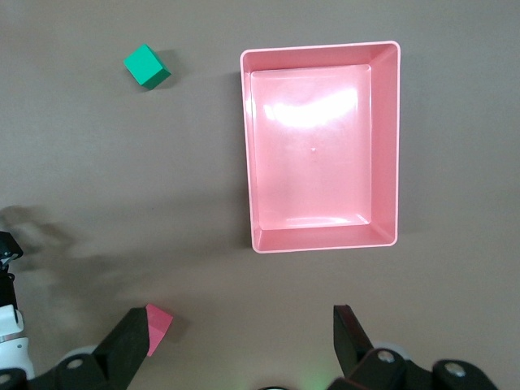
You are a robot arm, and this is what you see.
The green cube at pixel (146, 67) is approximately 54 mm in width.
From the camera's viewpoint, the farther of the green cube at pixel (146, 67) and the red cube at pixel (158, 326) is the red cube.
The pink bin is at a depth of 590 mm.
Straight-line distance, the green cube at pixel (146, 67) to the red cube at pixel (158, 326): 478 mm.
